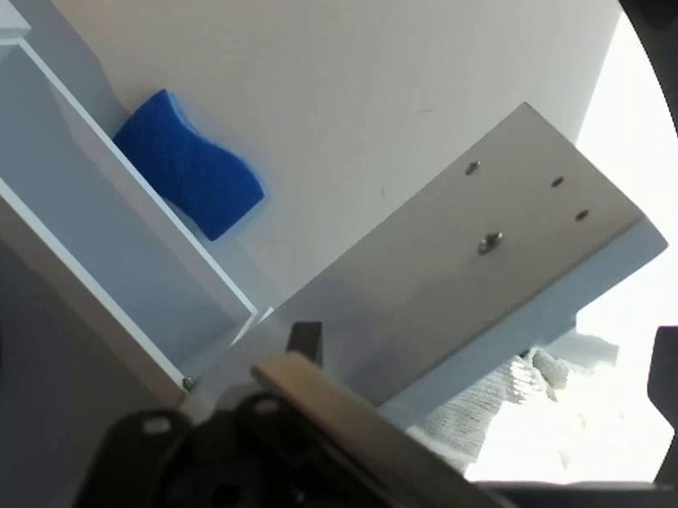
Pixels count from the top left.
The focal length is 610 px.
In this picture, how far from the camera is point x=177, y=129? Tell me briefly. -> 0.472 m or so.
Does point x=82, y=56 appear closer to the camera than point x=217, y=482 in this picture? -> No
Camera-wise, point x=52, y=440 or point x=668, y=490, which is closer? Tell me briefly. -> Should be point x=668, y=490.
For point x=10, y=210 and point x=93, y=168, whose distance to the camera is larger? Tell me briefly. -> Looks like point x=93, y=168.
Please estimate how far point x=668, y=490 lies from point x=217, y=482. Tell me briefly. -> About 0.074 m apart.
How far is point x=93, y=168 located from point x=52, y=440? Tell me briefly. -> Estimated: 0.182 m.
Quick check: how far is point x=82, y=56 from point x=177, y=129? Answer in a sentence. -> I'd say 0.094 m.
